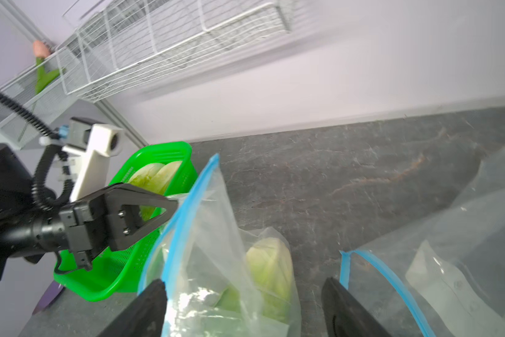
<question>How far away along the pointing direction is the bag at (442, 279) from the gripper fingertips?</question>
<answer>That'd be 12.4 cm.</answer>
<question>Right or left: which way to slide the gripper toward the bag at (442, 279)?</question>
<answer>right</answer>
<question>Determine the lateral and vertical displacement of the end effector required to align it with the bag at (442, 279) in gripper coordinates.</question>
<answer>It's 26.0 cm to the right and 14.7 cm down.</answer>
